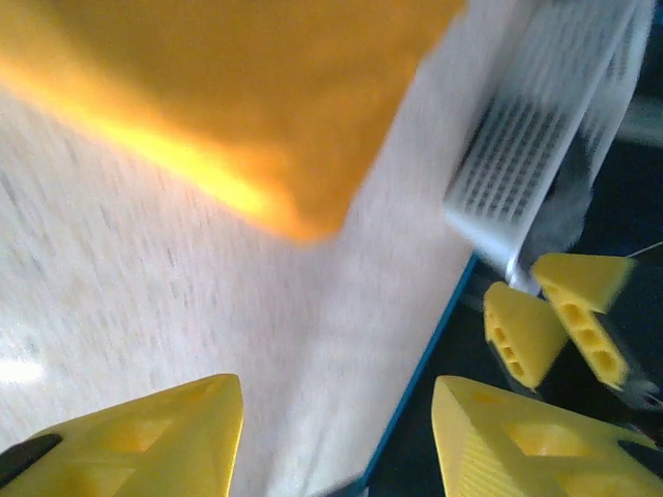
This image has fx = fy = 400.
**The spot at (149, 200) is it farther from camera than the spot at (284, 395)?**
nope

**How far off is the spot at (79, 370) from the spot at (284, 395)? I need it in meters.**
0.194m

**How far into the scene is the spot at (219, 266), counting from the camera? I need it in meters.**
0.250m

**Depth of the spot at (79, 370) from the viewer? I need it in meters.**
0.204m

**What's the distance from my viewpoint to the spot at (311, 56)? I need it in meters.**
0.207m

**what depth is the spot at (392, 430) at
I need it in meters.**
0.666m

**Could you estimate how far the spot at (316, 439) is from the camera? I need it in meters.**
0.450m

